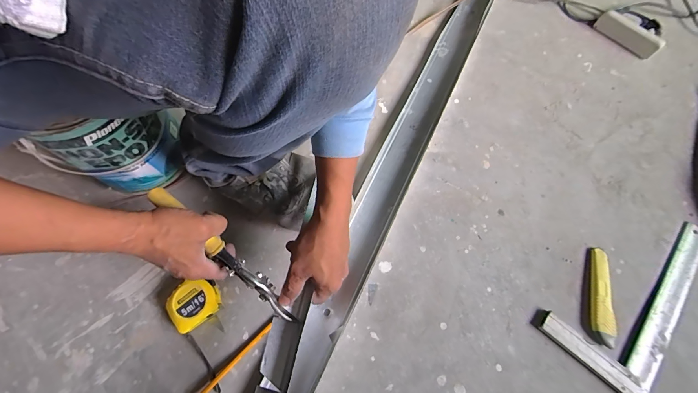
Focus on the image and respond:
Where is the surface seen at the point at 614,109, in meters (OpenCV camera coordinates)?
(0.590, -0.194, 0.668)

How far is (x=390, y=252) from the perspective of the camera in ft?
1.72

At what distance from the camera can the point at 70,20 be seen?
0.452ft

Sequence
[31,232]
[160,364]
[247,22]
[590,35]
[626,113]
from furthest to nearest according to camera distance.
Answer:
[590,35]
[626,113]
[160,364]
[31,232]
[247,22]

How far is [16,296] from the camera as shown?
0.48 m

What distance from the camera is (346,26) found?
126 millimetres

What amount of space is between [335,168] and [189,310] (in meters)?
0.32

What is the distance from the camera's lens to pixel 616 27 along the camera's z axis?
0.72m

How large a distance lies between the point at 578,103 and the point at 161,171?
865 mm

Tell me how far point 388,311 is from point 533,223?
314 mm

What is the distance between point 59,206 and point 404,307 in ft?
1.47

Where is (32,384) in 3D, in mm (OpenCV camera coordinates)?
(-458, 271, 435)

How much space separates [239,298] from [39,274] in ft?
1.08

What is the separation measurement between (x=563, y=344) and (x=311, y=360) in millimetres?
392

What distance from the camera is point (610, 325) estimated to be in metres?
0.47

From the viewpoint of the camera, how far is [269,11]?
110 mm

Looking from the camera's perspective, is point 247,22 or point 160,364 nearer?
point 247,22

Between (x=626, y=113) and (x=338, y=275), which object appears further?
(x=626, y=113)

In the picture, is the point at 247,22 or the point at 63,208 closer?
the point at 247,22

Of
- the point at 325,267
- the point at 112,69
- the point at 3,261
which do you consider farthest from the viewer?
the point at 3,261

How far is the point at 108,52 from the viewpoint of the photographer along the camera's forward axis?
0.14 metres

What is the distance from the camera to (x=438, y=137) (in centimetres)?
61.7

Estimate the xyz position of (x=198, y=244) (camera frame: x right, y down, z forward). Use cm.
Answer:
(-17.2, 5.5, 34.2)
